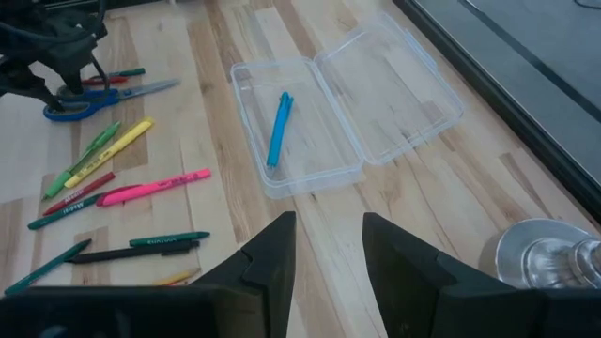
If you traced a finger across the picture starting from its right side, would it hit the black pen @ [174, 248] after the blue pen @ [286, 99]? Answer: yes
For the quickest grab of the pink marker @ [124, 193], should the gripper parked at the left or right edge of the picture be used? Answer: left
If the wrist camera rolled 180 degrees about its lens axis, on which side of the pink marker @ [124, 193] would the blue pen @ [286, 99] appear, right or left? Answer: left
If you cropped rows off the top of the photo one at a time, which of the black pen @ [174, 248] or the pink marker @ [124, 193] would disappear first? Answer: the pink marker
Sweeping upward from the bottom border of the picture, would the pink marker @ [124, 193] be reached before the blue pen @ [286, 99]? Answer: yes
